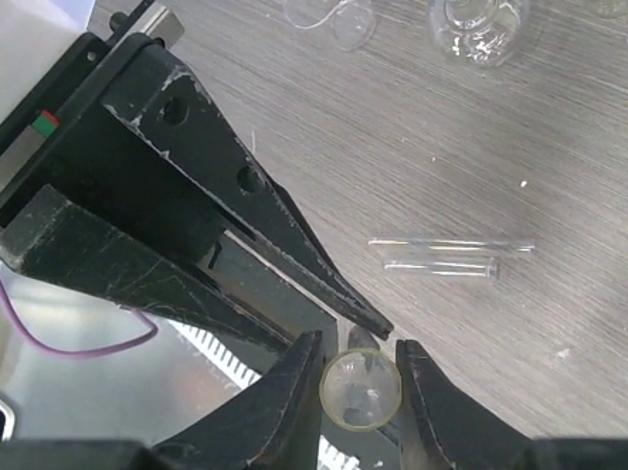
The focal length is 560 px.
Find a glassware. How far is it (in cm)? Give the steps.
Location: (478, 13)
Opposite edges: (432, 0), (525, 22)
Apparent span = sqrt((525 - 432)^2 + (22 - 0)^2) = 96 px
Physical span: about 7.1 cm
Distance = focal length * physical span / apparent span = 560 * 7.1 / 96 = 41.4 cm
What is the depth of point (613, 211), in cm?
40.9
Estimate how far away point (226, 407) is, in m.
0.091
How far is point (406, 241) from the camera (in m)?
0.490
